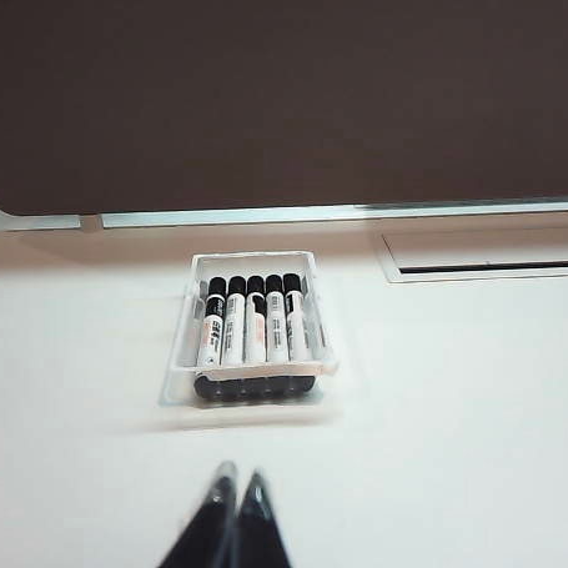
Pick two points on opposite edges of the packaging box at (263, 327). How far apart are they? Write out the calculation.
Real span ≈ 10.4 cm
Edges: (177, 330), (325, 325)
Apparent span = √((325 - 177)² + (330 - 325)²) = 148 px
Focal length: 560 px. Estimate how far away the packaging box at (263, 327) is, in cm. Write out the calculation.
Depth = focal length × real span / apparent span = 560 × 10.4 / 148 = 39.4 cm
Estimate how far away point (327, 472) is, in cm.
31.0
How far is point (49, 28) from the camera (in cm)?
51.1
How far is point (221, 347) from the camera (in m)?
0.39
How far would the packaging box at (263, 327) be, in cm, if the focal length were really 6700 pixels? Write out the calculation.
Depth = focal length × real span / apparent span = 6700 × 10.4 / 148 = 470.8 cm
